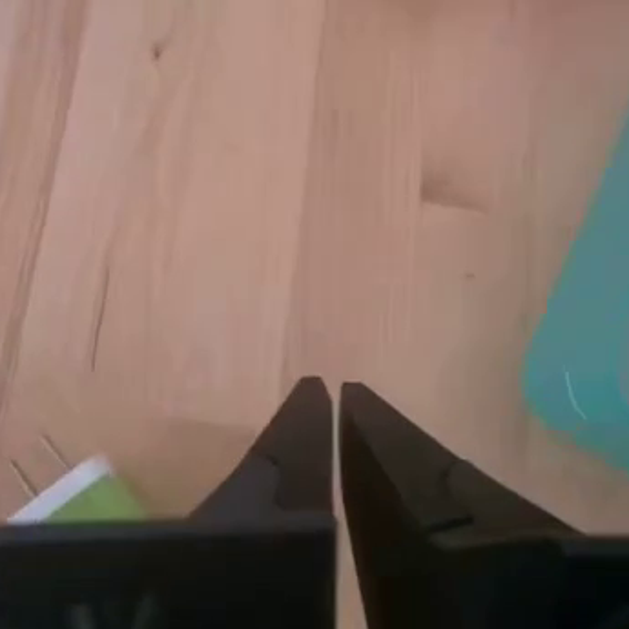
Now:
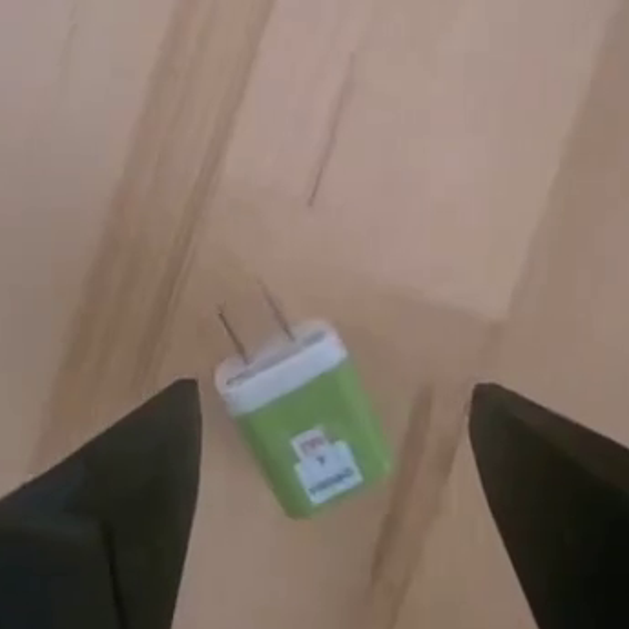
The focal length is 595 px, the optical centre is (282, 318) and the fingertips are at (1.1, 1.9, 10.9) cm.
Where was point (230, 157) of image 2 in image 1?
[24, 342]
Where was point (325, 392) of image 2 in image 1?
[73, 507]
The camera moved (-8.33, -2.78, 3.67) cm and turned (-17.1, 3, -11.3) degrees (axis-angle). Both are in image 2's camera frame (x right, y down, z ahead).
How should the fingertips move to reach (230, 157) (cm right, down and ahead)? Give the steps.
In image 1: (24, 342)
Lens distortion: small
Without the rotation = (24, 342) rotated by (17.1, -3, 11.3) degrees = (-9, 101)
Parallax in x = -9 - 230 = -239 px
Pixels from centre = -9 - 282 = -291 px
Depth = (focal length * move right - pixels from centre * move ahead) / parallax = (595 * (-8.33) - (-291) * 3.67) / (-239) = (-4956.35 - (-1067.97)) / (-239) = -3888.38 / (-239) = 16.3 cm
Right of the camera = (x - centre x) * depth / focal length = (230 - 282) * 16.3 / 595 = -1.4 cm
Down from the camera = (y - centre y) * depth / focal length = (157 - 318) * 16.3 / 595 = -4.4 cm
From the fingertips = (right, down, depth) - fingertips = (-1.4, -4.4, 16.3) - (1.1, 1.9, 10.9) = (-2.5, -6.3, 5.4) cm
If I closed now, would that point be between the fingertips? no
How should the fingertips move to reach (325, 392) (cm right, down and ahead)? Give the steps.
In image 1: (73, 507)
Lens distortion: small
Without the rotation = (73, 507) rotated by (17.1, -3, 11.3) degrees = (31, 280)
Parallax in x = 31 - 325 = -294 px
Pixels from centre = 31 - 282 = -251 px
Depth = (focal length * move right - pixels from centre * move ahead) / parallax = (595 * (-8.33) - (-251) * 3.67) / (-294) = (-4956.35 - (-921.17)) / (-294) = -4035.18 / (-294) = 13.7 cm
Right of the camera = (x - centre x) * depth / focal length = (325 - 282) * 13.7 / 595 = 1.0 cm
Down from the camera = (y - centre y) * depth / focal length = (392 - 318) * 13.7 / 595 = 1.7 cm
From the fingertips = (right, down, depth) - fingertips = (1.0, 1.7, 13.7) - (1.1, 1.9, 10.9) = (-0.1, -0.2, 2.8) cm
If I closed now, would that point be between the fingertips? no
